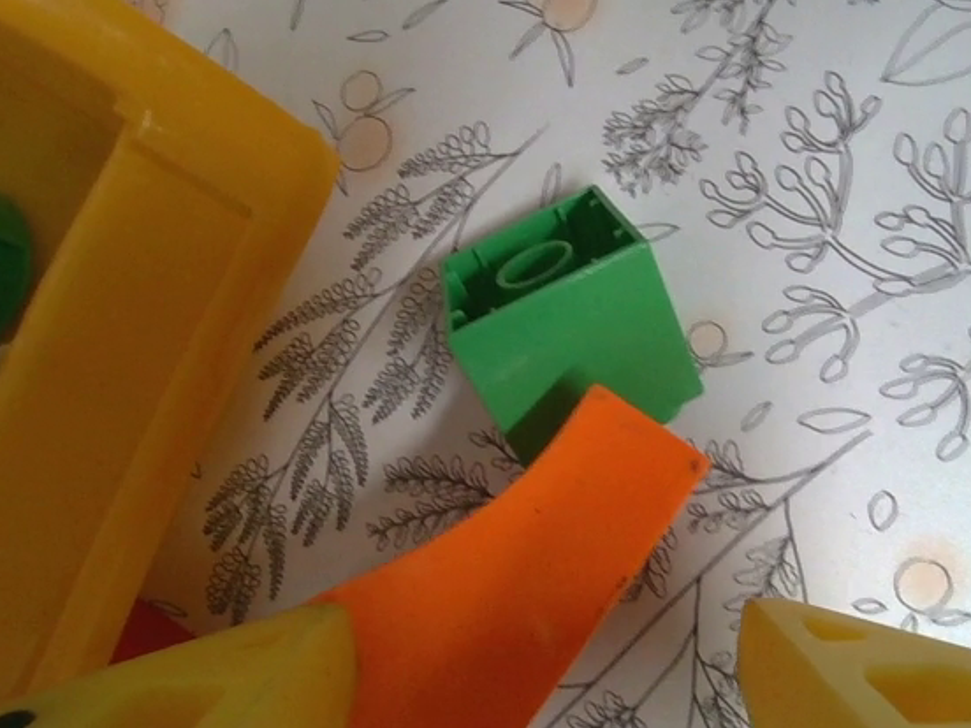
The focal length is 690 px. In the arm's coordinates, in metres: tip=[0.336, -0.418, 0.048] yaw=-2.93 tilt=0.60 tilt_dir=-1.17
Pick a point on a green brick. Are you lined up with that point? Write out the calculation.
Green brick: pixel (570, 319)
Spot straight below the gripper: (548, 631)
Gap right in the picture ≈ 0.004 m
Gap up in the picture ≈ 0.043 m
Picture right, in the arm's axes = (cos(yaw), sin(yaw)) = (cos(-2.93), sin(-2.93)) = (-0.978, -0.210)
Picture up, in the arm's axes = (-sin(yaw), cos(yaw)) = (0.210, -0.978)
Move = gap right · picture right + gap up · picture up = 0.004 · (-0.978, -0.210) + 0.043 · (0.210, -0.978) = (0.005, -0.043) m
Target = tip + move = (0.336, -0.418) + (0.005, -0.043) = (0.341, -0.461) m
Distance to move = √(0.005² + (-0.043)²) = 0.043 m
Lined up (within 0.02 m)? 0.043 ≥ 0.02, so no
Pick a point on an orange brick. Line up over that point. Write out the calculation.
Orange brick: pixel (512, 635)
Spot straight below the gripper: (548, 631)
Gap right in the picture ≈ -0.004 m
Gap up in the picture ≈ 0.000 m
Picture right, in the arm's axes = (cos(yaw), sin(yaw)) = (cos(-2.93), sin(-2.93)) = (-0.978, -0.210)
Picture up, in the arm's axes = (-sin(yaw), cos(yaw)) = (0.210, -0.978)
Move = gap right · picture right + gap up · picture up = -0.004 · (-0.978, -0.210) + 0.000 · (0.210, -0.978) = (0.004, 0.001) m
Target = tip + move = (0.336, -0.418) + (0.004, 0.001) = (0.340, -0.417) m
Distance to move = √(0.004² + 0.001²) = 0.004 m
Lined up before the move (within 0.02 m)? 0.004 < 0.02, so yes
